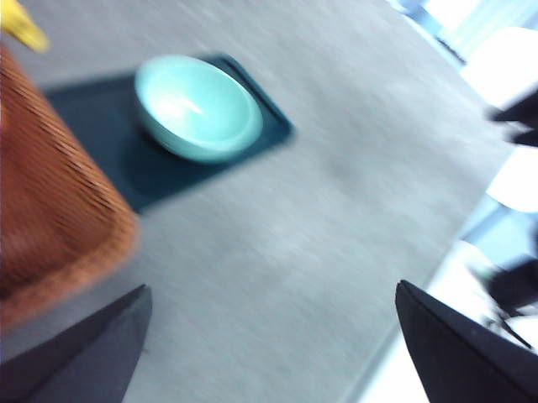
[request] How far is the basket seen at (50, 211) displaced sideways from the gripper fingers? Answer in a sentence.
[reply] Lining my fingers up with the basket seen at (50, 211) takes a sideways move of 18.0 cm left.
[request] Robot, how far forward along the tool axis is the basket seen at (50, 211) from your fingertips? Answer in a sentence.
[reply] To be level with the basket seen at (50, 211), the gripper must still advance 17.9 cm.
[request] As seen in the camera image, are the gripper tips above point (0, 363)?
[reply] Yes.
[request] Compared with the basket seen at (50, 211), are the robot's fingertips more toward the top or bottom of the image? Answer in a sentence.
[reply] The robot's fingertips are closer to the bottom edge than the basket seen at (50, 211).
